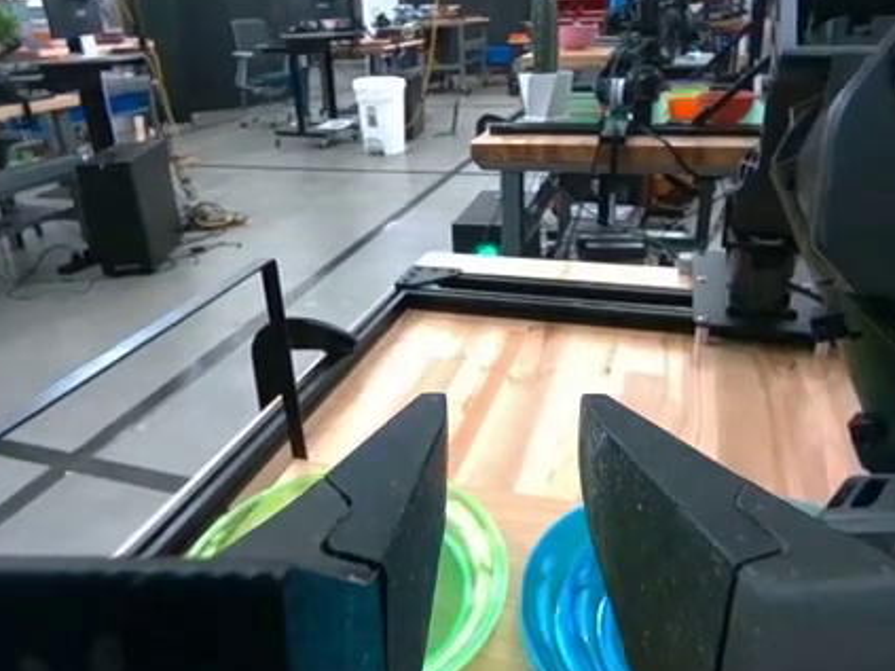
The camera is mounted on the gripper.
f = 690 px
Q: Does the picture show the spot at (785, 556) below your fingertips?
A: Yes.
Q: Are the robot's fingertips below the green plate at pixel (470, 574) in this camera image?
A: No.
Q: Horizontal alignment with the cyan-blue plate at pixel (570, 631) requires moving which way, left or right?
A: Right!
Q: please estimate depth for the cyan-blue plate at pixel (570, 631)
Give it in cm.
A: Somewhere near 30.9 centimetres.
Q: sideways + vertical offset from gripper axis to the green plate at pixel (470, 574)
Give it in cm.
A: It's 0.5 centimetres left and 18.8 centimetres down in the gripper's frame.
